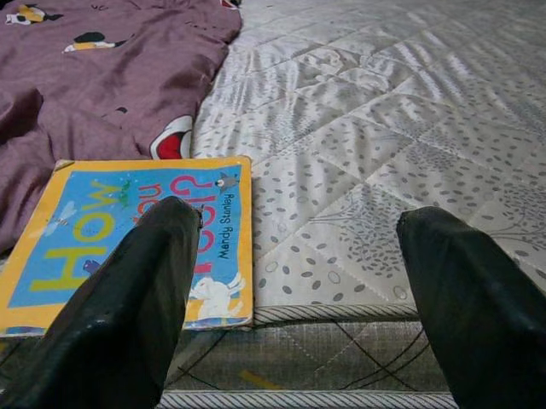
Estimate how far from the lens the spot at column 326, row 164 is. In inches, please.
It's roughly 14.8 inches from the lens.
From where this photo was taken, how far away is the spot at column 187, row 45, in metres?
It's 0.625 metres away.
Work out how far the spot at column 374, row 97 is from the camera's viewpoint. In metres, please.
Its depth is about 0.484 metres.
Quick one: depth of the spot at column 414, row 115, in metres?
Roughly 0.443 metres from the viewpoint.
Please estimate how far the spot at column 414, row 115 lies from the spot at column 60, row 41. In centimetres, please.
~69.4 centimetres
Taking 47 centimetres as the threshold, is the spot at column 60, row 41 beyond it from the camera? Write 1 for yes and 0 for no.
1
